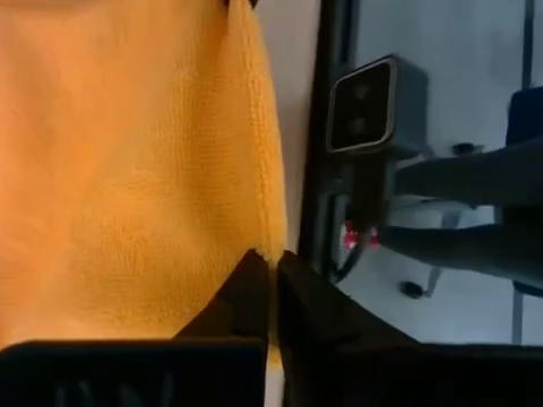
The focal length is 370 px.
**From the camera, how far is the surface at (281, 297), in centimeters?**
Close to 9.0 cm.

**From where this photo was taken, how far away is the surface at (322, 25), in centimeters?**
22.7 cm from the camera.

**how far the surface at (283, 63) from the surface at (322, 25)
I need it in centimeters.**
I'd say 4.1 cm.

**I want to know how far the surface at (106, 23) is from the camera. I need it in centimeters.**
That's 16.5 cm.

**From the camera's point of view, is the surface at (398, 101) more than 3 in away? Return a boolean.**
true

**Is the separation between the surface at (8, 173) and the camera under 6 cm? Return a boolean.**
false

